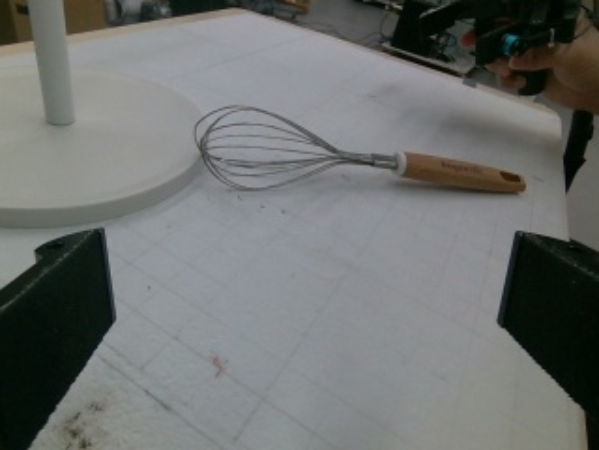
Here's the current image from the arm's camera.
Q: At what distance from the camera does pixel 440,173 appear? Tell me briefly.
A: Looks like 324mm.
Q: At what distance from the camera does pixel 163,366 appear? Tell me briefly.
A: Looks like 164mm.
Q: At what distance from the camera does pixel 251,227 appear? Tell me briefly.
A: Looks like 247mm.
